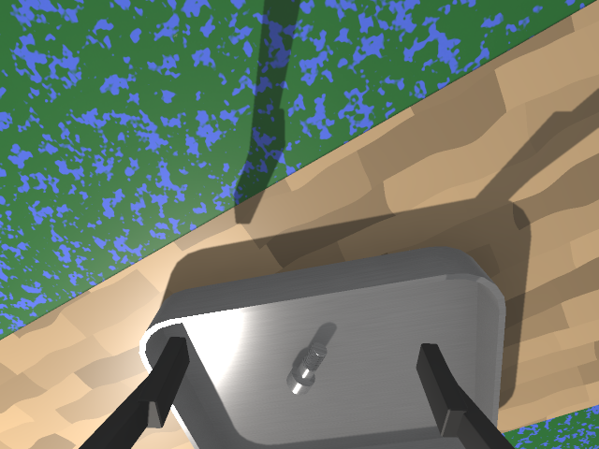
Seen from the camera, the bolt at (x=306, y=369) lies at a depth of 190 millimetres.
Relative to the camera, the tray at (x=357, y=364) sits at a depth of 204 millimetres.
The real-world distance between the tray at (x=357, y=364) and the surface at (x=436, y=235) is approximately 97 millimetres.
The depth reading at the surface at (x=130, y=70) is 135 millimetres.
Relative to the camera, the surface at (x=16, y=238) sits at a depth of 172 millimetres.
